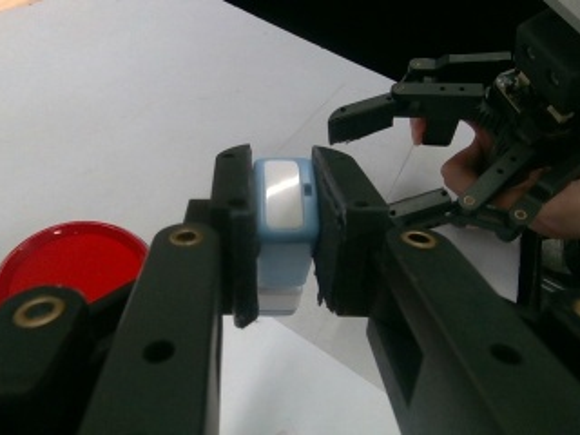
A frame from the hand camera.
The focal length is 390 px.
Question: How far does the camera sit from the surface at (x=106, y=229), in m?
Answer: The surface at (x=106, y=229) sits about 0.206 m away.

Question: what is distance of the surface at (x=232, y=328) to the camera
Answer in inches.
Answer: The surface at (x=232, y=328) sits about 8.2 in away.

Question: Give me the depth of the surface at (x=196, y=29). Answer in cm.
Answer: Around 41.8 cm.

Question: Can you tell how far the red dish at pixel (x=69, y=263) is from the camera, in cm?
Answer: Maybe 18.9 cm.

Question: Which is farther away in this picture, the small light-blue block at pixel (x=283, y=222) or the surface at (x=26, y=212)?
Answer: The surface at (x=26, y=212), it's more distant.

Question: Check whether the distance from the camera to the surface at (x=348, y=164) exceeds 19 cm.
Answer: No

